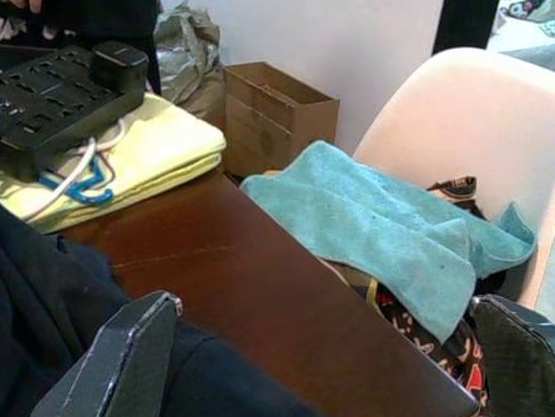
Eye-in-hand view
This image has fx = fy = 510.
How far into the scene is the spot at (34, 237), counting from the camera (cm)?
Approx. 26 centimetres.
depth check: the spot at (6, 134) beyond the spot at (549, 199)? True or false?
False.
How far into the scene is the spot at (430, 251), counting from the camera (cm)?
Approx. 52 centimetres.
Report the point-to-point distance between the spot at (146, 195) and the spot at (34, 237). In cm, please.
Approx. 19 centimetres.
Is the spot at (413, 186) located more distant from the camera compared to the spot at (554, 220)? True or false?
True.
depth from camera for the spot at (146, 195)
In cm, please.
Approx. 45 centimetres.
